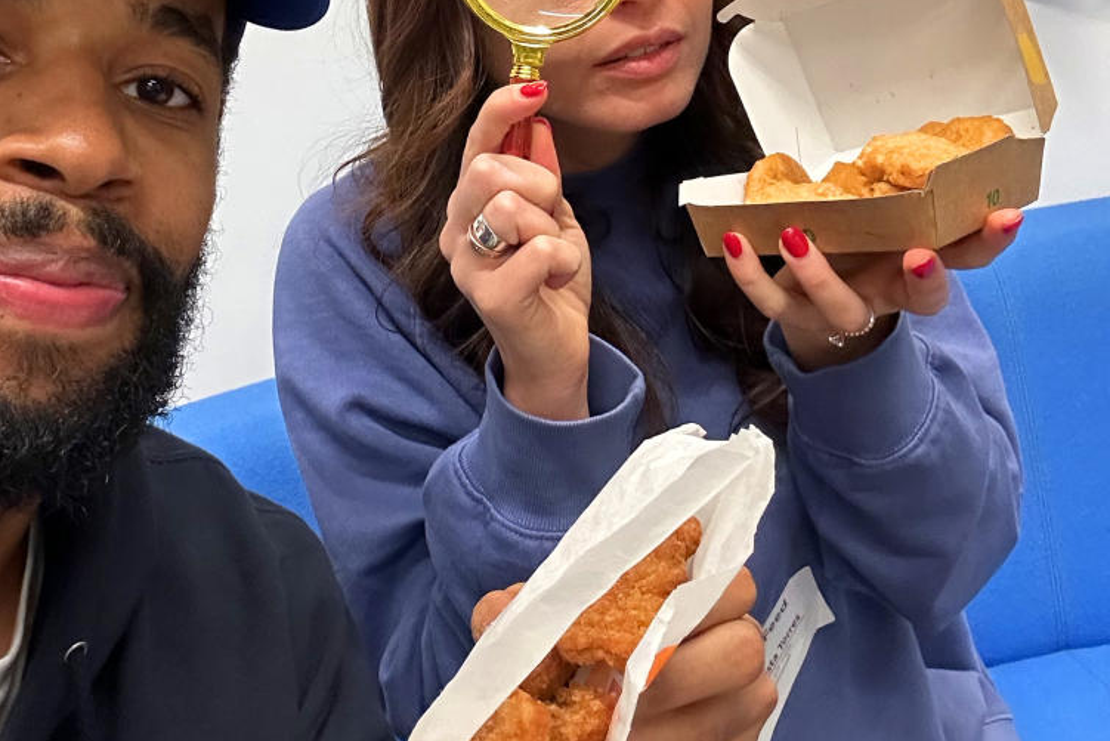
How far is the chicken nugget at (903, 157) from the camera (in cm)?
127.2
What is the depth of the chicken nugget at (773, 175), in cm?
136.9
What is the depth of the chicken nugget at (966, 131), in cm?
134.5
